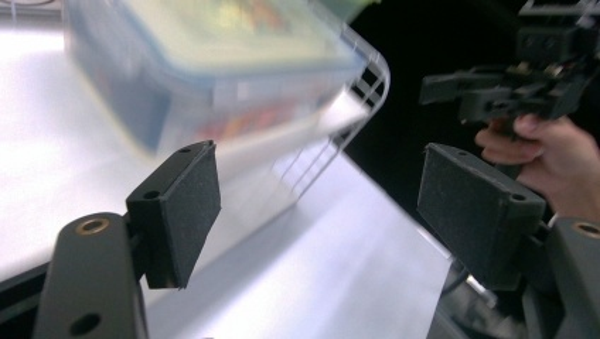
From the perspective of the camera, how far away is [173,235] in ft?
0.250

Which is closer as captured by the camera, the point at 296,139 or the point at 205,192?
the point at 205,192

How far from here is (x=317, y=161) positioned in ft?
2.012

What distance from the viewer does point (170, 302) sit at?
319 mm

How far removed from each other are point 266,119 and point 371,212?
423mm

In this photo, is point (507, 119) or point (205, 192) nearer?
point (205, 192)

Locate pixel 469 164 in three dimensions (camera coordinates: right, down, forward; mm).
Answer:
(49, -2, 88)

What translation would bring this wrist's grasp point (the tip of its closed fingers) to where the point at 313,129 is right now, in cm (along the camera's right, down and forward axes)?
(0.8, -3.3, 17.9)

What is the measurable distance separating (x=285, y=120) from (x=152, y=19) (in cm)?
12.2

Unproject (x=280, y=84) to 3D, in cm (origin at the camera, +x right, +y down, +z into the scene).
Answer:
(-1.2, -5.3, 19.1)

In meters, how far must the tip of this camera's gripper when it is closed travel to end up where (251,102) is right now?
0.092

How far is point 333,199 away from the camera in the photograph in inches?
22.05

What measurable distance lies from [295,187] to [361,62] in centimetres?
29.9

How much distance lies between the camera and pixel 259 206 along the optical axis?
17.62 inches

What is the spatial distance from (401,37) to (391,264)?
875 mm

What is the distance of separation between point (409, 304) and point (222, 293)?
0.995 ft

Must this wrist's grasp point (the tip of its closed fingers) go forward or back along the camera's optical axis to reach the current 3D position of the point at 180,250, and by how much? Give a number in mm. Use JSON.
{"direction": "back", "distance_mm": 27}

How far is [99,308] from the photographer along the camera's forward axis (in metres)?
0.049

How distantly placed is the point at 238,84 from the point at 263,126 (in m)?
0.069

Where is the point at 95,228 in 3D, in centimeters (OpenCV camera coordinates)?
(-4.7, 1.4, 7.1)

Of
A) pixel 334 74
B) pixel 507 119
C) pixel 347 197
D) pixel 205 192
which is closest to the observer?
pixel 205 192

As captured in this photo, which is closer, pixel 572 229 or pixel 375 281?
pixel 572 229

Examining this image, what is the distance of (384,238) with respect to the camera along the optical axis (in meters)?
0.561

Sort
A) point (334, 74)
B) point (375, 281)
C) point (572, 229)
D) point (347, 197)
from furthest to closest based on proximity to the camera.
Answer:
point (347, 197) → point (375, 281) → point (334, 74) → point (572, 229)

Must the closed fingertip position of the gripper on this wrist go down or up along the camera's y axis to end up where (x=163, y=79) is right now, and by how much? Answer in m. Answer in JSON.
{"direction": "up", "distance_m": 0.035}

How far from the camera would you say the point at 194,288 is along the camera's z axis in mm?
340

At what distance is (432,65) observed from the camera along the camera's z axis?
105.8cm
